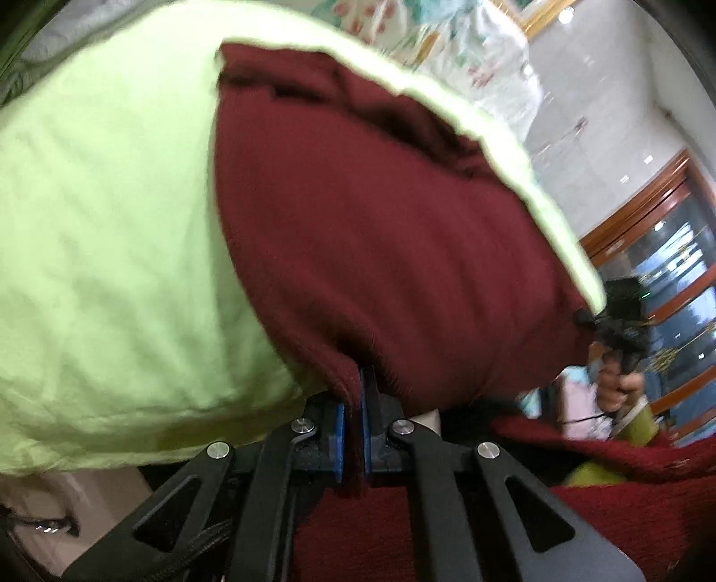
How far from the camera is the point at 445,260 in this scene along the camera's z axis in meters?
0.186

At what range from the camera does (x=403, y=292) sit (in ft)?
0.504

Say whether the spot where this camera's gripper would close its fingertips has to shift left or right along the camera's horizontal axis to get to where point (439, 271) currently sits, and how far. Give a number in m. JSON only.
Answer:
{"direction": "right", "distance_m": 0.057}

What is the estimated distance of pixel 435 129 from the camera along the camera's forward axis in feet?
0.798

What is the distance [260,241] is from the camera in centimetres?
11.9

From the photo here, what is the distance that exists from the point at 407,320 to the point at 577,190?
2028 millimetres

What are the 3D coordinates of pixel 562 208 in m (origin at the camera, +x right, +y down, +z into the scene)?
(1.449, -0.638, 1.428)

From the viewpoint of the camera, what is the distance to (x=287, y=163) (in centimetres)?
14.9

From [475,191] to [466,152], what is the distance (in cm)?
5.3

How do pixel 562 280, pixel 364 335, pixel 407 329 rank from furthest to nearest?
pixel 562 280 → pixel 407 329 → pixel 364 335

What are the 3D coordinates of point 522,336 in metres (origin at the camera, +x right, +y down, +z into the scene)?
(0.172, 0.037, 0.241)

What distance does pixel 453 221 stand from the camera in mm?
218

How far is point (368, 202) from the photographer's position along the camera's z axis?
16.6cm

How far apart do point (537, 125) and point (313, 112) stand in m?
1.595

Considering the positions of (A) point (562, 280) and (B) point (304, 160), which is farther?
(A) point (562, 280)

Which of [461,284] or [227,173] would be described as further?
[461,284]

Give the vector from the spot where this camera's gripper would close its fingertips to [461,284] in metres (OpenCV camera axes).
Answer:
(0.078, -0.046, 0.057)

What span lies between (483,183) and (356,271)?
0.282 m

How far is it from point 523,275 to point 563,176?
68.38 inches

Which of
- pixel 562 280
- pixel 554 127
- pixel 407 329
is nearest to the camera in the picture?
pixel 407 329

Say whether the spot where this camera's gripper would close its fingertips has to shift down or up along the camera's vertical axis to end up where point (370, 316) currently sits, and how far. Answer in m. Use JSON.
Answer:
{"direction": "up", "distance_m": 0.027}

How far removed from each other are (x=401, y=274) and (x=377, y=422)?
0.096 meters

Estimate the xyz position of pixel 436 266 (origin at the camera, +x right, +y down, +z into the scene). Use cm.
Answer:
(5.5, -2.3, 17.8)

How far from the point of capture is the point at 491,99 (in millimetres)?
678

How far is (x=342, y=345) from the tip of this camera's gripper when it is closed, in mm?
22

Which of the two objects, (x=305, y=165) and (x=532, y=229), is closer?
(x=305, y=165)

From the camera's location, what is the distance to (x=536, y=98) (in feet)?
2.286
